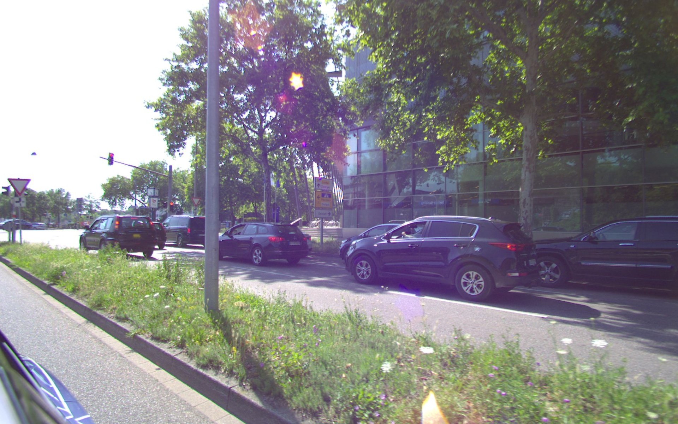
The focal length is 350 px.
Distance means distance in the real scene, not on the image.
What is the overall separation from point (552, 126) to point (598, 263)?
37.5ft

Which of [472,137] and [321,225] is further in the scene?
[321,225]

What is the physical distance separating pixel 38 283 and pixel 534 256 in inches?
391

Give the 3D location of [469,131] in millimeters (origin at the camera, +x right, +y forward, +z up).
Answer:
(6398, 16575, 3636)

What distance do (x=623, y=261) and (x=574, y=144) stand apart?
19521 mm

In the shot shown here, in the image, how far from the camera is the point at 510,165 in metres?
27.1

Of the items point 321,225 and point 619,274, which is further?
point 321,225

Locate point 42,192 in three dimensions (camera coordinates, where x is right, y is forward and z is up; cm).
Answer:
(-6511, 7888, 406)

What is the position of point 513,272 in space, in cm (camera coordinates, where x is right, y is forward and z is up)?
(320, 627, -107)

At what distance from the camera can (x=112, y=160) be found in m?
24.4

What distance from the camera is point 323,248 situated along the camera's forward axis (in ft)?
56.9

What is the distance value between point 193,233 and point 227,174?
105ft

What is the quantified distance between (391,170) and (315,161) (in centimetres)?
678

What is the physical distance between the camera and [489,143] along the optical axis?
17.1 m

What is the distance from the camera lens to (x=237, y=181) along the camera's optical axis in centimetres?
5146

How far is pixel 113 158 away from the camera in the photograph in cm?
2417

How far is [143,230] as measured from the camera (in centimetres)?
1360

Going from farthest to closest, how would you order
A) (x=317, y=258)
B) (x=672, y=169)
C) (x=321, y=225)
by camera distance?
(x=321, y=225)
(x=672, y=169)
(x=317, y=258)

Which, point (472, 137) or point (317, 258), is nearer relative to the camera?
point (317, 258)

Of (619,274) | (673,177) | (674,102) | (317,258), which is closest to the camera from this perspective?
(619,274)

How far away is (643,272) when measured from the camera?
768 centimetres

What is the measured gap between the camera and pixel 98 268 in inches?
308

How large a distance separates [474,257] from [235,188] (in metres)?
47.7
